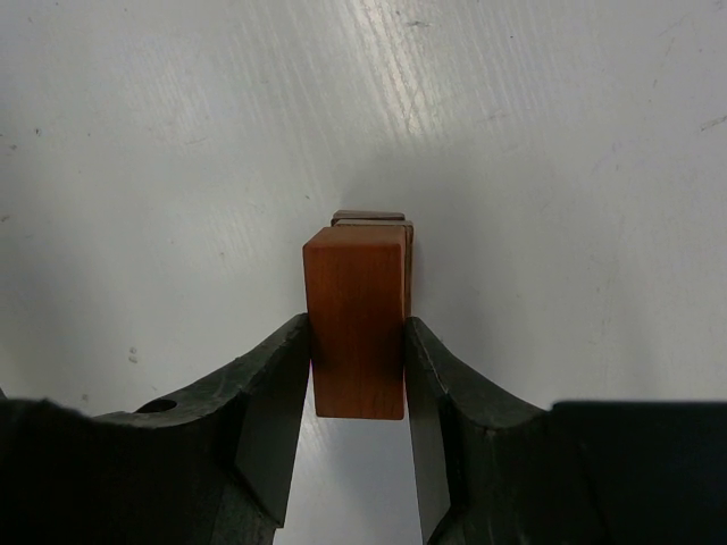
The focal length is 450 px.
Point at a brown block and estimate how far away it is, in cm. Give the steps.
Location: (354, 263)
Endpoints: (310, 322), (402, 322)
Size in pixels = 402 − 310 = 92 px
Real size ≈ 2.9 cm
Distance = focal length × real size ÷ size in pixels = 450 × 2.9 ÷ 92 = 14.2 cm
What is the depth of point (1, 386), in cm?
24.6
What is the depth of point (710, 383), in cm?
21.1
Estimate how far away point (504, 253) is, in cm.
20.4
